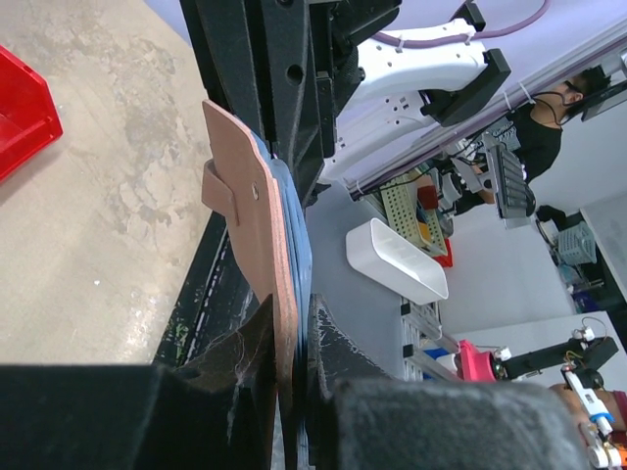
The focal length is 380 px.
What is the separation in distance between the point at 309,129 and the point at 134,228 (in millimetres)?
373

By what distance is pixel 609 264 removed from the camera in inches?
105.21

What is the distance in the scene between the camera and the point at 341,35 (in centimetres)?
27.6

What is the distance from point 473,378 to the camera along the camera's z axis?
0.03m

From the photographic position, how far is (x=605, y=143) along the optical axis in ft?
8.31

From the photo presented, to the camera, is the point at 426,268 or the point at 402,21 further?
the point at 426,268

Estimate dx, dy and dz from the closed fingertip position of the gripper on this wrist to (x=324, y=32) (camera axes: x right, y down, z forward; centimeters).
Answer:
(1.2, -13.9, 6.2)

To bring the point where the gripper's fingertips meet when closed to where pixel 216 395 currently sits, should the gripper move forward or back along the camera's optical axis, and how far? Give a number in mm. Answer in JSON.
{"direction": "back", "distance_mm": 107}

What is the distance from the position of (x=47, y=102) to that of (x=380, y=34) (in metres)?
0.36

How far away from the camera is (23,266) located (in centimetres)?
38.4

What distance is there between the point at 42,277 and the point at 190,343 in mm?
185

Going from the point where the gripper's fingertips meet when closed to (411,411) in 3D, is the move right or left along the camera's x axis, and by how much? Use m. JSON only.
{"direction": "right", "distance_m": 0.016}

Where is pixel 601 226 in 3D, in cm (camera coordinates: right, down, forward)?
(214.7, -8.8, 286.0)

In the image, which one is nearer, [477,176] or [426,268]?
[477,176]

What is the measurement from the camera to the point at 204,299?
53.9 centimetres

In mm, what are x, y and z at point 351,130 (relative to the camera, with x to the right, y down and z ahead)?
(48, -158, 560)

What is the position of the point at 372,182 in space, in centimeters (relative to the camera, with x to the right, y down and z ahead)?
(14.1, -14.4, 98.9)

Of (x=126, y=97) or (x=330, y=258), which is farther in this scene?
(x=330, y=258)

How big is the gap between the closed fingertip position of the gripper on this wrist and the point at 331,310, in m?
0.60

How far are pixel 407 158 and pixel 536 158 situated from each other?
1.04 m

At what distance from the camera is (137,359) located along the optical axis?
1.426ft

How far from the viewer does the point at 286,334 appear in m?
0.10

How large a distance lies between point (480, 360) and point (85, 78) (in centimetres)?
108.0

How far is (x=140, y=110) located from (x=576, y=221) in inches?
131.58

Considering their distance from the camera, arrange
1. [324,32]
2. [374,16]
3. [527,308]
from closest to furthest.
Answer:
1. [324,32]
2. [374,16]
3. [527,308]

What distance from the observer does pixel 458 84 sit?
44.4 centimetres

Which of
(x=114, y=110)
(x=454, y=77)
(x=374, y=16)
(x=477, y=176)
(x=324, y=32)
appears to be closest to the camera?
(x=324, y=32)
